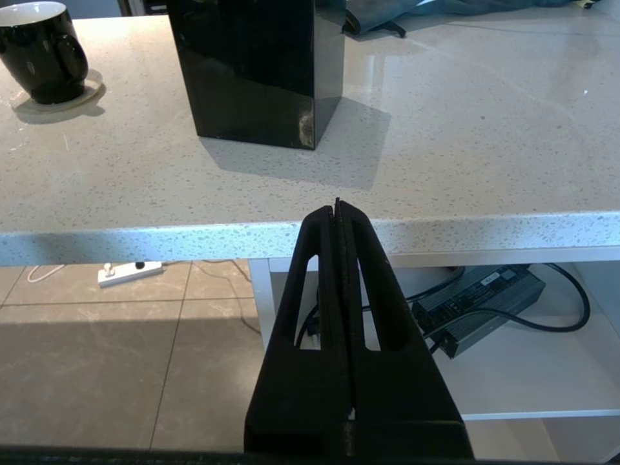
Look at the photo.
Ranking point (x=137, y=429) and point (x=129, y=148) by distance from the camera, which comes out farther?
point (x=137, y=429)
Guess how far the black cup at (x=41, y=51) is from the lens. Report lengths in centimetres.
roughly 45 centimeters
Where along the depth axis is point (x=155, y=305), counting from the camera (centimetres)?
roughly 126 centimeters
